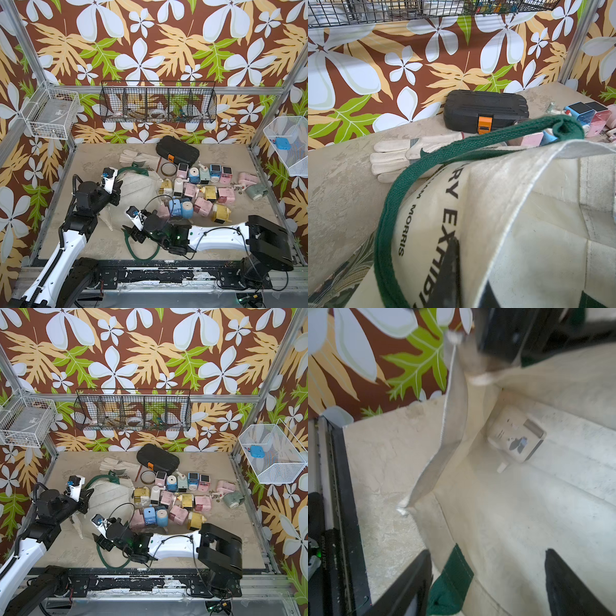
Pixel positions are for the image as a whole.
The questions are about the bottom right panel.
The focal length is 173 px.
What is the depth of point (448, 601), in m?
0.14
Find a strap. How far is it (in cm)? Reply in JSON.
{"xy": [453, 574], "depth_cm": 15.6}
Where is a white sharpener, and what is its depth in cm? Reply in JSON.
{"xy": [515, 436], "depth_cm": 27.9}
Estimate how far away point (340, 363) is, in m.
0.35
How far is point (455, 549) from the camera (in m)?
0.17
